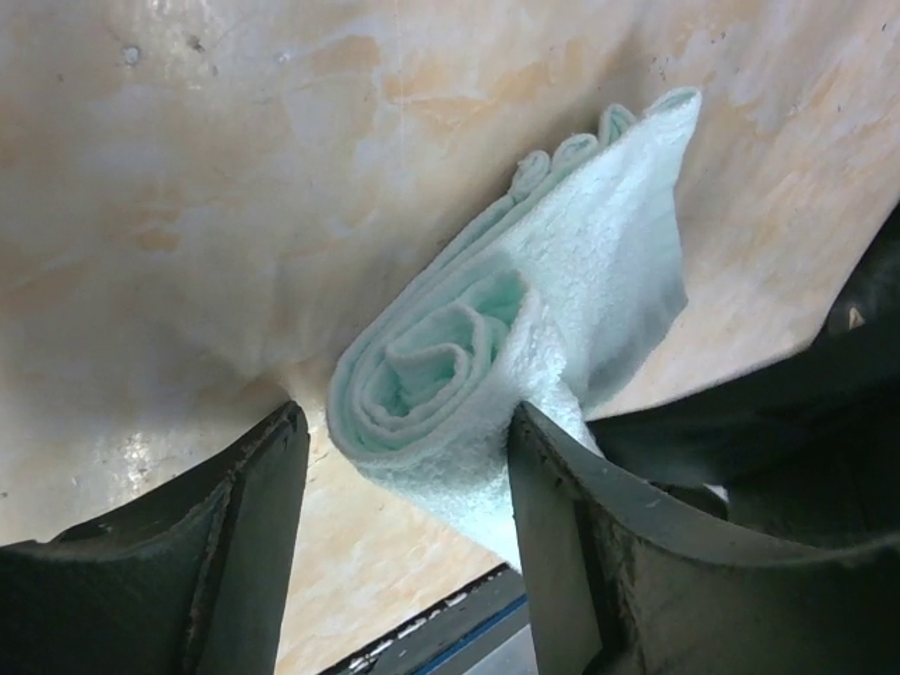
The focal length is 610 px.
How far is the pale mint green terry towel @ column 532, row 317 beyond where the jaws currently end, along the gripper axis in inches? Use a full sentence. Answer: Along the tool axis, the pale mint green terry towel sits beyond the tool tip by 0.4 in.
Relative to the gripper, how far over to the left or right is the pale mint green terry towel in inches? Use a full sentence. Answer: The side offset from the fingertips to the pale mint green terry towel works out to 1.1 in right.
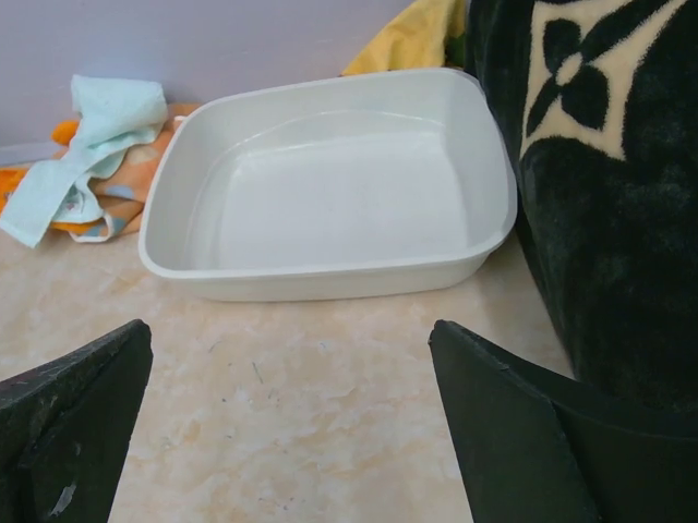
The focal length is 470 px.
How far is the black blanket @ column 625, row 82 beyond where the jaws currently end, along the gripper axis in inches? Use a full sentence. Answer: Along the tool axis, the black blanket sits beyond the tool tip by 5.9 in.
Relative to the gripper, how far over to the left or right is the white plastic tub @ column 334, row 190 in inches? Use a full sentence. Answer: The side offset from the fingertips to the white plastic tub works out to 1.5 in right.
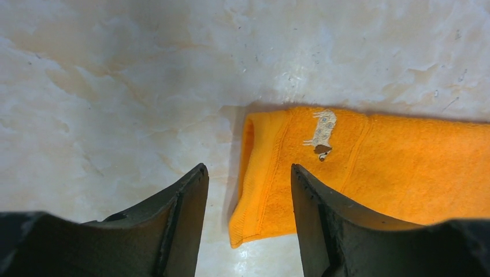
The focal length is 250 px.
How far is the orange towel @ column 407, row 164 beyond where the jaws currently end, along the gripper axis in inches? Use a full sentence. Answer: Along the tool axis, the orange towel sits beyond the tool tip by 1.9 in.
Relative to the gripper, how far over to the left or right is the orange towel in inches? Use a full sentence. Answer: The side offset from the fingertips to the orange towel works out to 5.8 in right.
